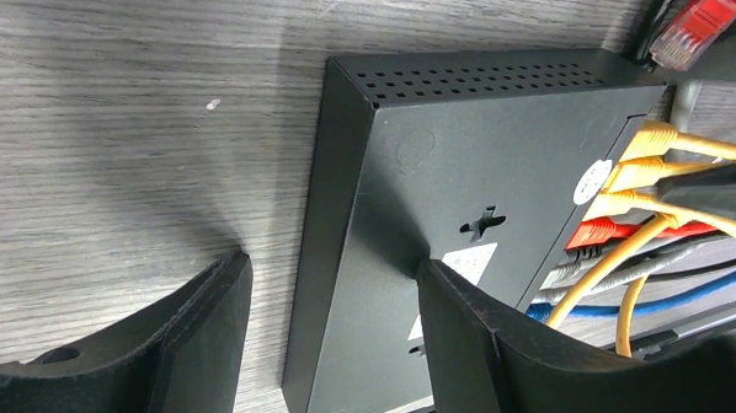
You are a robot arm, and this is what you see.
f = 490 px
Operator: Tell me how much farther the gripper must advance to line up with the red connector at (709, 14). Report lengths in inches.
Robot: That'd be 2.0 inches.
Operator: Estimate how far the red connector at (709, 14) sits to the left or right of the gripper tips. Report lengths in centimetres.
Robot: Probably 11.3 centimetres right.
